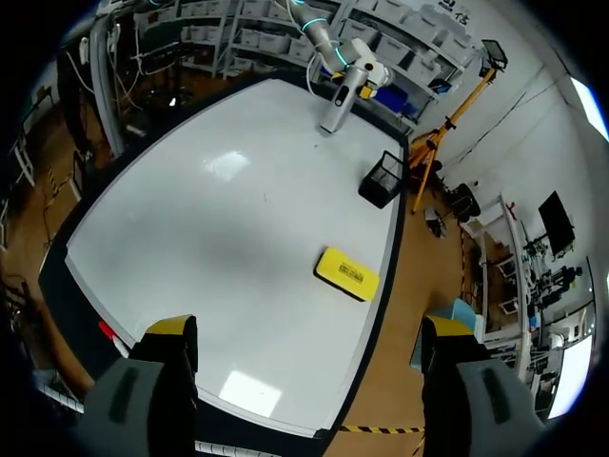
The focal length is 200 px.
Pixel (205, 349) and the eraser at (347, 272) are 10 inches apart.
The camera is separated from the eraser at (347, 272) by 12 inches.
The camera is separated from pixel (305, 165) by 17 inches.
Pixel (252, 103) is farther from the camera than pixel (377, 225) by 3 inches.
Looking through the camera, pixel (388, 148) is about 24 inches away.
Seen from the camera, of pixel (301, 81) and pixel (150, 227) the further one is pixel (301, 81).
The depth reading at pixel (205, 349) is 9 inches.
